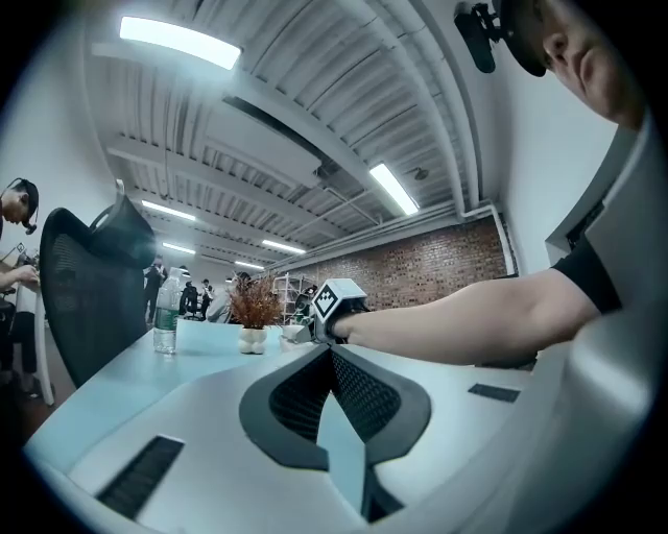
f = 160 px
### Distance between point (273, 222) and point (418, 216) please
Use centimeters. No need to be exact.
~331 centimeters

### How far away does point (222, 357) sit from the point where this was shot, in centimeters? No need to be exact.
~36 centimeters

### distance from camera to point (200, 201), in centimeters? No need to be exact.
~269 centimeters

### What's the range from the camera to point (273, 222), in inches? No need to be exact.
~149 inches

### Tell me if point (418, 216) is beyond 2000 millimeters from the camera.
Yes

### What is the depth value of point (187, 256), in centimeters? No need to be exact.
~366 centimeters

